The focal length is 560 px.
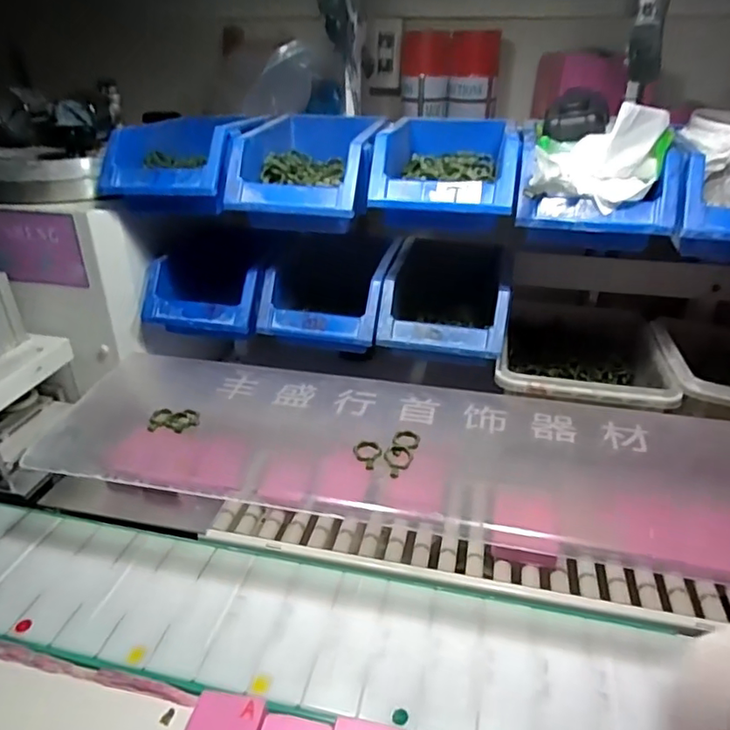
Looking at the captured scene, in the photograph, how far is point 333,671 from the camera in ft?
1.280

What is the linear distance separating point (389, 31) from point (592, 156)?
44.4cm

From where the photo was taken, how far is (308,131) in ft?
2.082

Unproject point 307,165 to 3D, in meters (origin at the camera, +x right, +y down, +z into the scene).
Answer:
(-0.059, -0.207, 0.585)

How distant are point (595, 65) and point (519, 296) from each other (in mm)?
306

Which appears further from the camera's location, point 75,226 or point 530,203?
point 75,226

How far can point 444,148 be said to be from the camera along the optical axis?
1.975 ft

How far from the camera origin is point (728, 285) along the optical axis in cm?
60.3

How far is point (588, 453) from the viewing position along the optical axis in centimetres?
46.2

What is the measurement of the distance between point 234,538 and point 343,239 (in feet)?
1.190

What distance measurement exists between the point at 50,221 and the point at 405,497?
444 millimetres

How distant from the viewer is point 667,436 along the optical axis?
1.688 ft

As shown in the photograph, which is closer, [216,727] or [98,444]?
[216,727]

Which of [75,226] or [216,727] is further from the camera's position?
[75,226]

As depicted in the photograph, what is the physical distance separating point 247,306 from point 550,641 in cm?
39.8

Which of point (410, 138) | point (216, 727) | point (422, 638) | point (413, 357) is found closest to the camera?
point (216, 727)

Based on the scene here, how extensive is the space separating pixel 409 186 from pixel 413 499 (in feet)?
0.948

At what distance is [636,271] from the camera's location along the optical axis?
2.045 feet

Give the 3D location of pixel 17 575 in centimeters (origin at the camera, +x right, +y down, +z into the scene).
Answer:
(-28.4, 17.2, 46.0)

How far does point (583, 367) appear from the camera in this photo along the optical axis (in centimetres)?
61.2

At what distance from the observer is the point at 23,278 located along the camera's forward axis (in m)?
0.604

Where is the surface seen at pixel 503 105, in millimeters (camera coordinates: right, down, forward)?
(198, -371, 805)

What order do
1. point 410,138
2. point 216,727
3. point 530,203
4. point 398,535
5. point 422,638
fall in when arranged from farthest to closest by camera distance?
point 410,138, point 398,535, point 530,203, point 422,638, point 216,727
